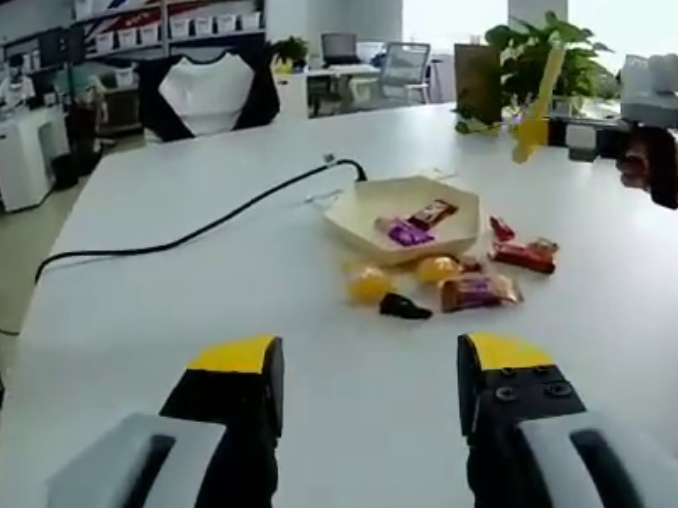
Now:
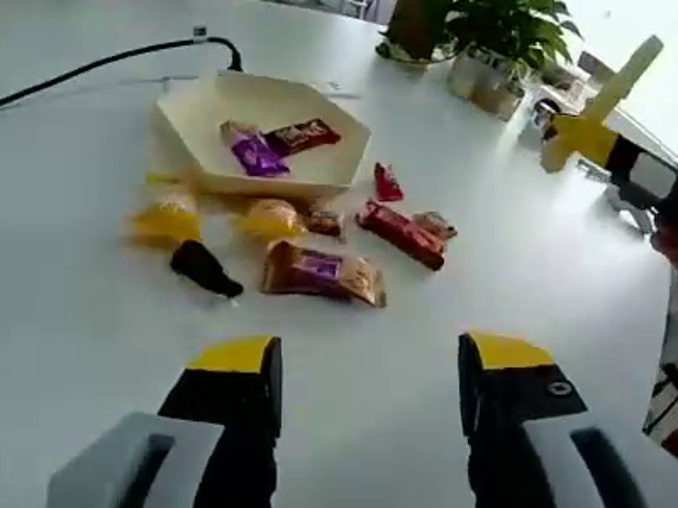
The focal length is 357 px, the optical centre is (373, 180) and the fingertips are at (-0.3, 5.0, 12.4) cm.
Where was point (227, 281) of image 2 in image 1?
[421, 310]
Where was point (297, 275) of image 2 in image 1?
[463, 295]
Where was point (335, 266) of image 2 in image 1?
[486, 284]
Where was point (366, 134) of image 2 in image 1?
[476, 198]
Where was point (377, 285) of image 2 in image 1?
[515, 289]
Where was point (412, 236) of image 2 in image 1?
[529, 256]
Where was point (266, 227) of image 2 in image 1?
[434, 274]
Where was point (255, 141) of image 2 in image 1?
[403, 225]
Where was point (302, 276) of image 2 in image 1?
[467, 296]
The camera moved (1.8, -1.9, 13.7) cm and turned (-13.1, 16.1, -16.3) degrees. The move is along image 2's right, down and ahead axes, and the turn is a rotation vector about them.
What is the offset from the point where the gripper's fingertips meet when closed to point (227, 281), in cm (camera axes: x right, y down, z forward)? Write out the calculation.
Same point in image 1: (421, 310)
Lens distortion: too large to triangulate
Estimated depth ≈ 20.1 cm
Right of the camera ≈ -9.0 cm
Down from the camera ≈ 6.3 cm
Offset = (right, down, depth) - fingertips = (-9.0, 6.3, 20.1) - (-0.3, 5.0, 12.4) = (-8.7, 1.3, 7.7) cm
Would the fingertips close on that exact spot? no
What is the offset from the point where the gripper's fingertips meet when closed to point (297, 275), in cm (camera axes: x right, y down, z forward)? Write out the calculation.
Same point in image 1: (463, 295)
Lens distortion: too large to triangulate
Estimated depth ≈ 21.8 cm
Right of the camera ≈ -4.8 cm
Down from the camera ≈ 6.1 cm
Offset = (right, down, depth) - fingertips = (-4.8, 6.1, 21.8) - (-0.3, 5.0, 12.4) = (-4.5, 1.1, 9.4) cm
Would the fingertips close on that exact spot? no
